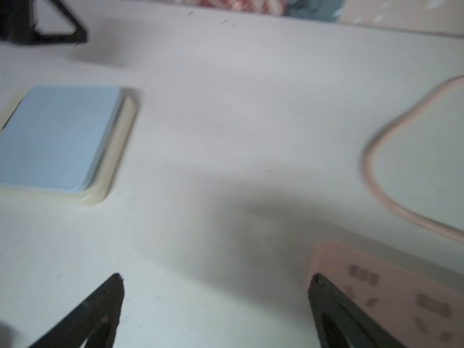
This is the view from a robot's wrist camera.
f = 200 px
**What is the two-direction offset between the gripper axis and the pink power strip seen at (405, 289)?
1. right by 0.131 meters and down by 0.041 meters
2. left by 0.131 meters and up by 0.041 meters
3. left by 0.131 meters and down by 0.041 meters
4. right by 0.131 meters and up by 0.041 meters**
1

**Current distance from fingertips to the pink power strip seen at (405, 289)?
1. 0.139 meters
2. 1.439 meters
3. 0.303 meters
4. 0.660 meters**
1

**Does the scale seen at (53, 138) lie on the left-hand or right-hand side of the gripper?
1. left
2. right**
1

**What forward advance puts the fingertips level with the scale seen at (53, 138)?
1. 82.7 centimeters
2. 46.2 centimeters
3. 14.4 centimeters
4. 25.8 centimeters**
3

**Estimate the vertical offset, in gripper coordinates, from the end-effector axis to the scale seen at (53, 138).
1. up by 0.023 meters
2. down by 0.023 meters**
1

